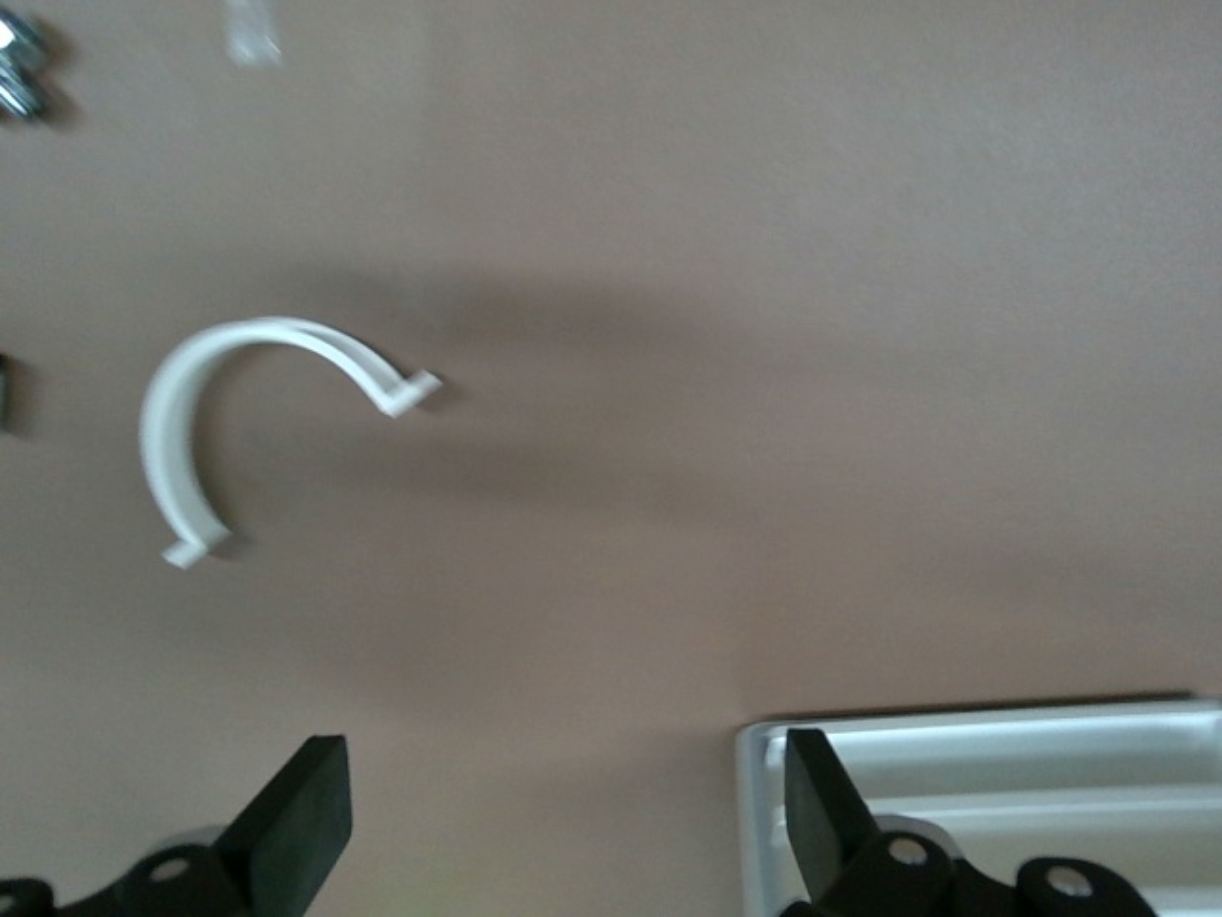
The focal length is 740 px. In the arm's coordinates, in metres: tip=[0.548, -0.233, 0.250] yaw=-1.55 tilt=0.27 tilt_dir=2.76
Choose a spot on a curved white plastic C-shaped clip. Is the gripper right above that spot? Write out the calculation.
Curved white plastic C-shaped clip: at (167, 419)
Where the gripper would land: (647, 426)
Error right in the picture ≈ -0.270 m
Error up in the picture ≈ 0.007 m
Picture right, in the arm's axes = (cos(yaw), sin(yaw)) = (cos(-1.55), sin(-1.55)) = (0.021, -1.000)
Picture up, in the arm's axes = (-sin(yaw), cos(yaw)) = (1.000, 0.021)
Move = error right × picture right + error up × picture up = -0.270 × (0.021, -1.000) + 0.007 × (1.000, 0.021) = (0.001, 0.270) m
Goal = tip + move = (0.548, -0.233) + (0.001, 0.270) = (0.549, 0.037) m
Length of the move = √(0.001² + 0.270²) = 0.270 m
Lined up (within 0.02 m)? 0.270 ≥ 0.02, so no
